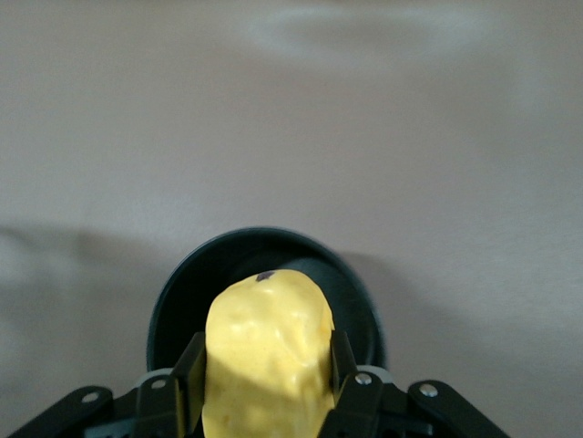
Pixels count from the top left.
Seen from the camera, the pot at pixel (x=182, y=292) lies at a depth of 27.2 cm.
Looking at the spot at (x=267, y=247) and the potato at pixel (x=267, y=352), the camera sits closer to the potato at pixel (x=267, y=352).
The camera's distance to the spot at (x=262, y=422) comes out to 12.6 cm.
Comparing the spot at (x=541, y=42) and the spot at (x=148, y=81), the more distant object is the spot at (x=148, y=81).
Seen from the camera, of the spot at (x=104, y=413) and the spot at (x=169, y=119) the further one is the spot at (x=169, y=119).
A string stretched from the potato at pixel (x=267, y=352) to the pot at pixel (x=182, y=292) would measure 16.3 cm.
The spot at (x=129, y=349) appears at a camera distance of 35.3 cm.
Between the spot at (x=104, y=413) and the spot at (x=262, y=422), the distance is 5.2 cm.
